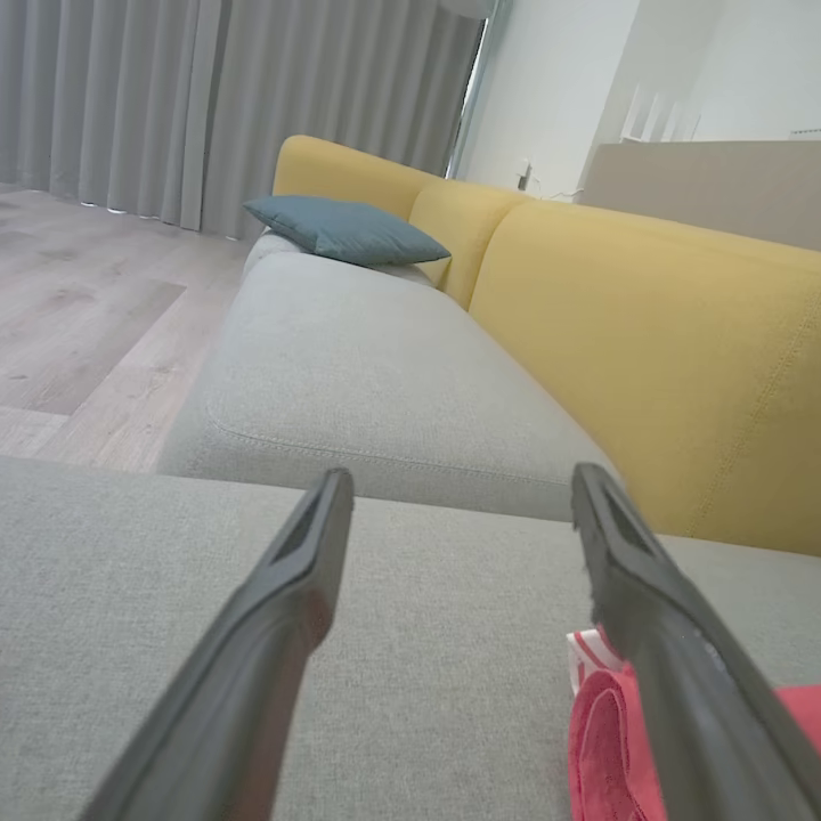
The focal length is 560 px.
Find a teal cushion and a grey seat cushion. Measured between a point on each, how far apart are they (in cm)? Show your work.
Teal cushion: pixel (349, 232), depth ≈ 158.4 cm
Grey seat cushion: pixel (359, 380), depth ≈ 69.8 cm
Gap across the image ≈ 54.3 cm
Depth gap = 158.4 - 69.8 = 88.6 cm
Straight-line distance = √(gap across the image² + depth gap²) = √(54.3² + 88.6²) = 103.9 cm
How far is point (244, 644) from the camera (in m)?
0.068
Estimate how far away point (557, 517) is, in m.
0.669
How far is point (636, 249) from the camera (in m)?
0.922
